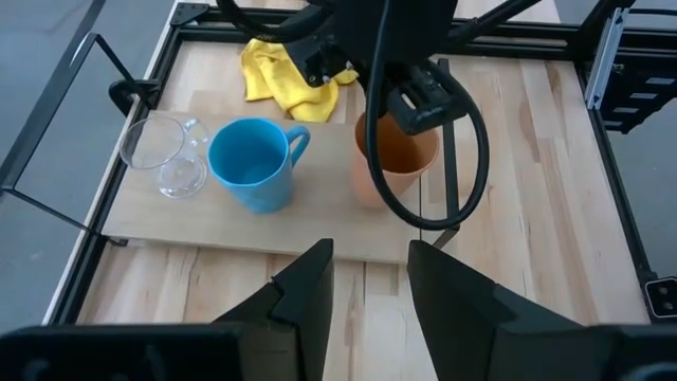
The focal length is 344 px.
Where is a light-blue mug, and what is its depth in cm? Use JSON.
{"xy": [254, 164], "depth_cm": 45.4}
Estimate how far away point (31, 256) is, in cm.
133.8
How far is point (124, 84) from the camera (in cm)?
54.8
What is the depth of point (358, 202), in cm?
45.5
